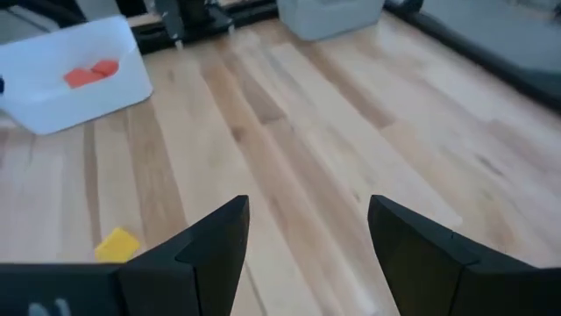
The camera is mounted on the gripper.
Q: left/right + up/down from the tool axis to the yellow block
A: left by 0.183 m; down by 0.132 m
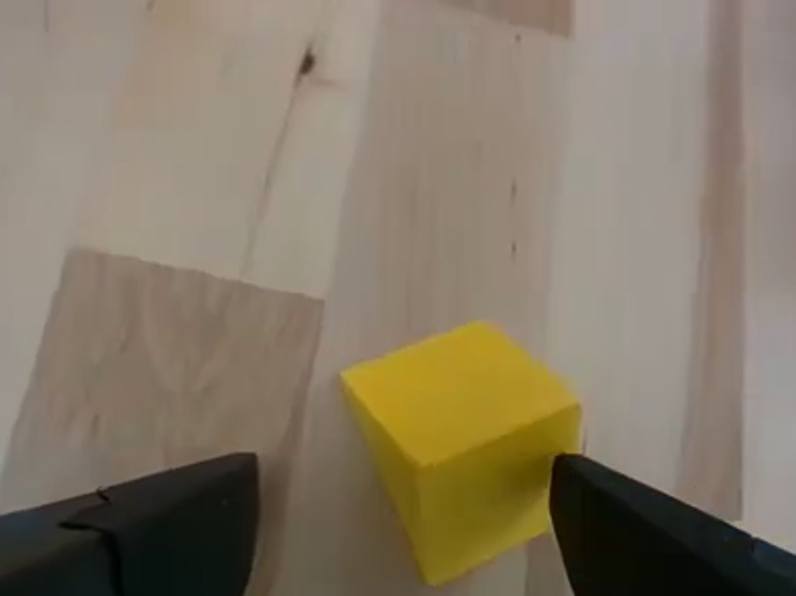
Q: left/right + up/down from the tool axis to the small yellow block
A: right by 0.009 m; up by 0.014 m
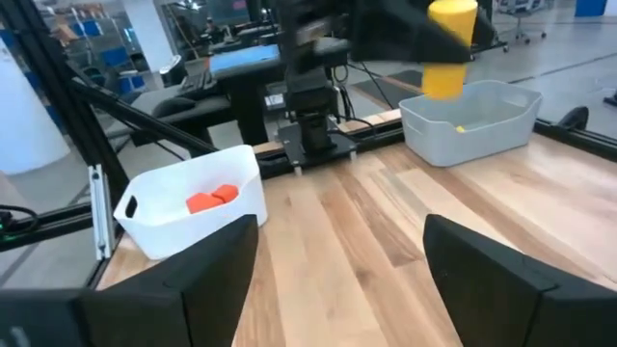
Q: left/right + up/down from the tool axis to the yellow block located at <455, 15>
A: right by 0.079 m; up by 0.081 m
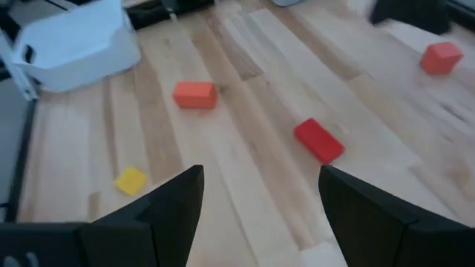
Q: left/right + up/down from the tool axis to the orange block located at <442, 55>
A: right by 0.260 m; up by 0.042 m
